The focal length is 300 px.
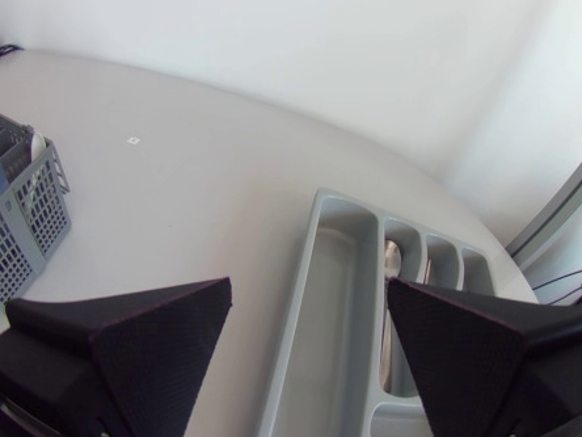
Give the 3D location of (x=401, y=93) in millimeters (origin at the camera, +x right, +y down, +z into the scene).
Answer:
(235, -267, 568)

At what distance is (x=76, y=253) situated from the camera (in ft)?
0.887

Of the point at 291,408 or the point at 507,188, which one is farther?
the point at 507,188

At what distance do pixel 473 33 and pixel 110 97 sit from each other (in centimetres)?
74.6

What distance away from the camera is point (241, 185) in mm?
421

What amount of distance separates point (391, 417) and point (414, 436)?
0.038m

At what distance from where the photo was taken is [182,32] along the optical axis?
0.543 m

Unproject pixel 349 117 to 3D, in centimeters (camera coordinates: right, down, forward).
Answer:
(12.9, -22.6, 63.1)

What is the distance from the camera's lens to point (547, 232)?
440 mm

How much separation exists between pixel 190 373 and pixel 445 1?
65.8 centimetres

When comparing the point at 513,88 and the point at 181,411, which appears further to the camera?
the point at 513,88

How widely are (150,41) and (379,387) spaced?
0.779 meters

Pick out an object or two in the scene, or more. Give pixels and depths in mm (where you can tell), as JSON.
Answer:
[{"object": "pale utensil", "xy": [393, 260], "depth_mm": 374}, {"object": "organizer", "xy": [325, 217]}]

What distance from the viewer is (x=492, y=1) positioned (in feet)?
1.225

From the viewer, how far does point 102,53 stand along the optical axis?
583 millimetres

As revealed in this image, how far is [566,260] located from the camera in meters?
0.688

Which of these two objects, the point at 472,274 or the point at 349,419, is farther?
the point at 472,274

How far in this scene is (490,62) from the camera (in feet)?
1.520
